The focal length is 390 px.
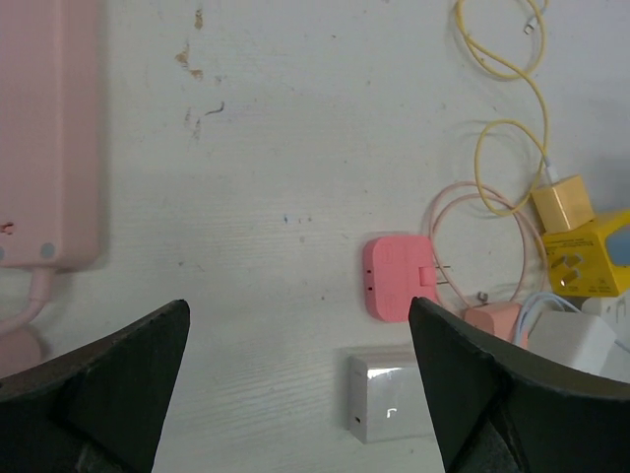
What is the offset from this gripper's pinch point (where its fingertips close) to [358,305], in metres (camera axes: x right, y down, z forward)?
(0.036, 0.026, 0.143)

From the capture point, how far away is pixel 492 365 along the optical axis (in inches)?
3.29

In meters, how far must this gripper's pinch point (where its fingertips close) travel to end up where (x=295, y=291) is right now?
0.128

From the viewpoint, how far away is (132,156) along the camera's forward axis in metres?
0.246

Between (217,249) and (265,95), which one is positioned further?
(265,95)

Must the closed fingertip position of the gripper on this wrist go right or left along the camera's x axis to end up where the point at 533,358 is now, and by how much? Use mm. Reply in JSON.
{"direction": "right", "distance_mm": 57}

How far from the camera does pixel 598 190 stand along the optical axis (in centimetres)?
40.0

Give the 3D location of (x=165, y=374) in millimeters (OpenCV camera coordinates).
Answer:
(-50, 43, 123)

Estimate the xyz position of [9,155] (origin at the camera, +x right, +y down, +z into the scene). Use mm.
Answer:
(-164, -44, 200)

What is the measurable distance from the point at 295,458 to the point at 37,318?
18.6cm

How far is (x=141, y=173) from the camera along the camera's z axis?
0.247 meters

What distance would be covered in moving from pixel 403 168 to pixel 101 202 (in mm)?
222

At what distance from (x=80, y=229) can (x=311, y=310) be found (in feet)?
0.505

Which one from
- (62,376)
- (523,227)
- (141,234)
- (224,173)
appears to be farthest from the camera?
(523,227)

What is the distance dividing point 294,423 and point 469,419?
19.8 cm

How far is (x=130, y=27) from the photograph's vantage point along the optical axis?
0.833 ft

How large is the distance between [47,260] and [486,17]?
415mm

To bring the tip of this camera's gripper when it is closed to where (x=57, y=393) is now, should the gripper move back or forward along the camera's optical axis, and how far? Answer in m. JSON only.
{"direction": "back", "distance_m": 0.077}

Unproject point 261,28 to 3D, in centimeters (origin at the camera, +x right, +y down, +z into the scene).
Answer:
(-4.5, -15.9, 28.6)

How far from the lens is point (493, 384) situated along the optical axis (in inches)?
3.19

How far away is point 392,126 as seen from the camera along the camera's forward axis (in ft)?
1.043

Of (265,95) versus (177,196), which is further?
(265,95)

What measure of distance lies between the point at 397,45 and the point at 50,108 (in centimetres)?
26.3

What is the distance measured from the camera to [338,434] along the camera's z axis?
0.275 m

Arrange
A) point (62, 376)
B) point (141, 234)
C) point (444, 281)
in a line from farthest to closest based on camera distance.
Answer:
1. point (444, 281)
2. point (141, 234)
3. point (62, 376)

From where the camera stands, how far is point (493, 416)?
81 mm

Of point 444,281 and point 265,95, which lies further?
point 444,281
